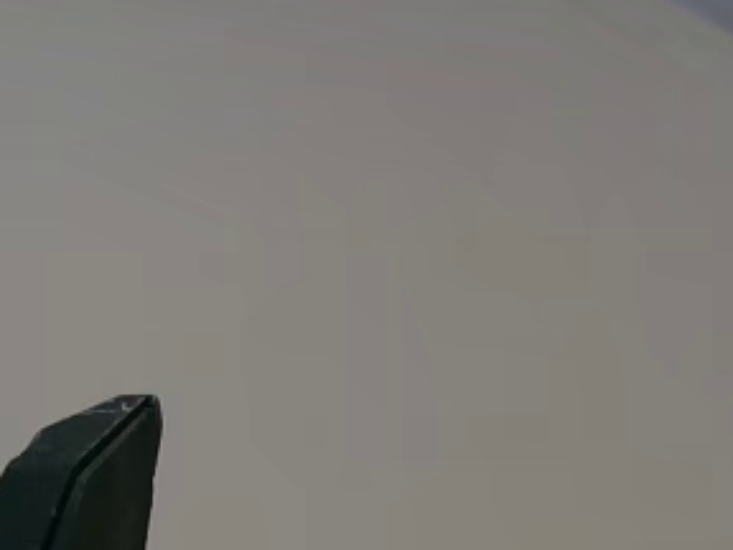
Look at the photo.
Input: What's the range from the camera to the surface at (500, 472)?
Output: About 24.4cm
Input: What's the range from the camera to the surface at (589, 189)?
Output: About 38.4cm
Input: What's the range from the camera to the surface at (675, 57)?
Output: About 51.0cm
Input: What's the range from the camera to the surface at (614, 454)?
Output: About 24.7cm
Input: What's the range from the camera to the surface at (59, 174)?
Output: About 43.9cm
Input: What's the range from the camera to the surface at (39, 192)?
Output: About 42.4cm
